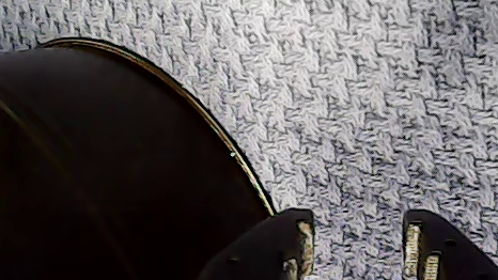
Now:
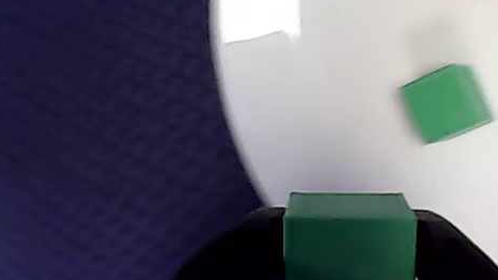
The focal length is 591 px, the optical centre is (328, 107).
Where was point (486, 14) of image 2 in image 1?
out of view
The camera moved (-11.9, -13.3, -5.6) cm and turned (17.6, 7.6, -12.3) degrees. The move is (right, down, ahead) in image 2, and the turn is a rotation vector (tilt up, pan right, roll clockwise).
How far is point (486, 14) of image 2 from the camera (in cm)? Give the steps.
Match in image 1: out of view, so can't triangulate
Depth by eye ≈ 21.0 cm
